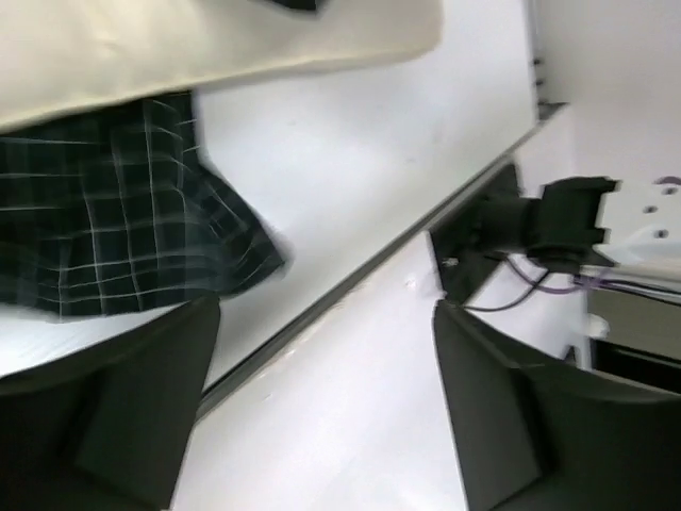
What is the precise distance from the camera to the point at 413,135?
40.4 cm

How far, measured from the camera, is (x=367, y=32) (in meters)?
0.34

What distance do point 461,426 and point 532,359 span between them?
0.04 m

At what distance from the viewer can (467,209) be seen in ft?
1.53

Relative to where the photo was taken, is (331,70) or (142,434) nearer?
(142,434)

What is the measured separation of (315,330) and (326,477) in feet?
0.46

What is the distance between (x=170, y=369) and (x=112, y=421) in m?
0.03

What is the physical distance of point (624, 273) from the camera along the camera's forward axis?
67.5cm

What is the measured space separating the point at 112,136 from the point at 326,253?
177 mm

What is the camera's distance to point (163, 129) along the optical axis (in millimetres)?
236

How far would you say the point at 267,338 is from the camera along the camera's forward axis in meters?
0.32

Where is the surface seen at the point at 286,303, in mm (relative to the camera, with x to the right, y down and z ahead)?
(-43, 35, 323)

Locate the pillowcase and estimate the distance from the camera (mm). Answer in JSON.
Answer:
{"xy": [106, 234], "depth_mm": 224}

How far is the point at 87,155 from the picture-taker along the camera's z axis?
21.3cm

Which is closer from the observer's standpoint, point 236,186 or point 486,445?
point 486,445

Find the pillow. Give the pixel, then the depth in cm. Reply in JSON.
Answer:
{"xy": [213, 44], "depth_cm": 24.5}

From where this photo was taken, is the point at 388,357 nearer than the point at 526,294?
Yes

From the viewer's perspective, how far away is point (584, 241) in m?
0.38

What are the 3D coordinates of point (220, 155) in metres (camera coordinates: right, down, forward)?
(-0.080, -0.067, 0.271)
